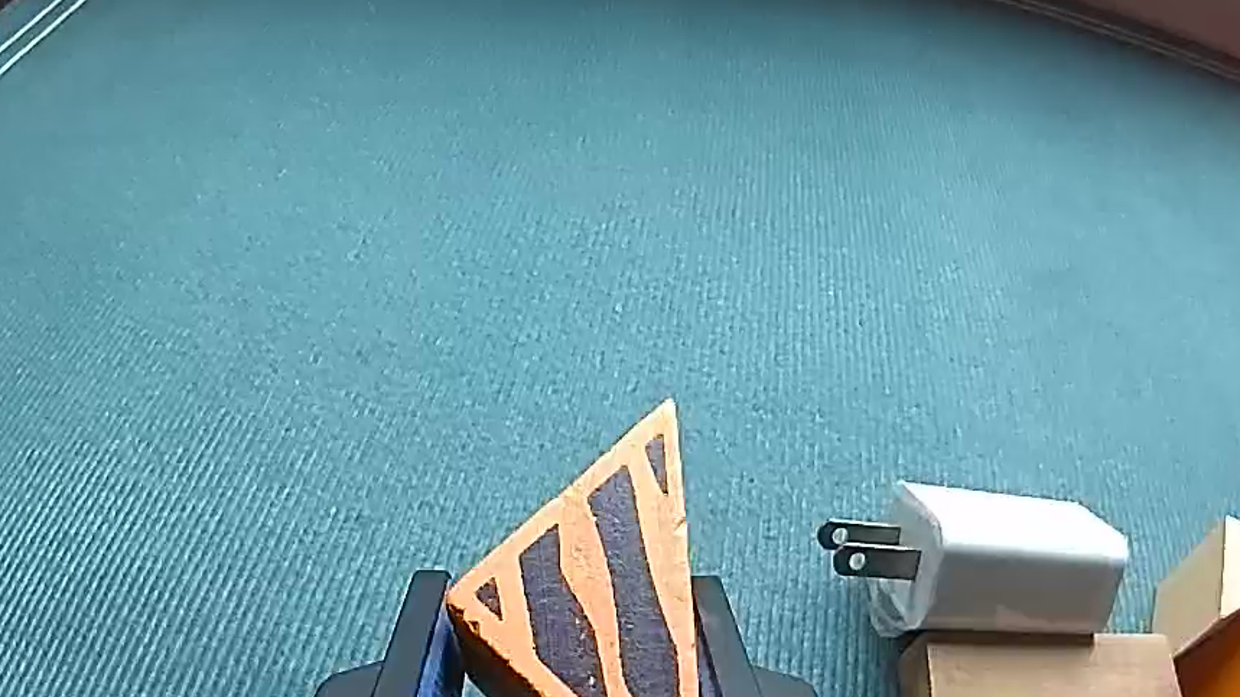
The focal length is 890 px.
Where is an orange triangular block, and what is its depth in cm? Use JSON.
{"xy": [578, 616], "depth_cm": 10.2}
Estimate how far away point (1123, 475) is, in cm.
19.1
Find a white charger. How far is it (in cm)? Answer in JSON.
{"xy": [963, 559], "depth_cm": 14.1}
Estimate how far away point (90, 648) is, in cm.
14.8
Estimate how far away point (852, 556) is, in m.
0.152
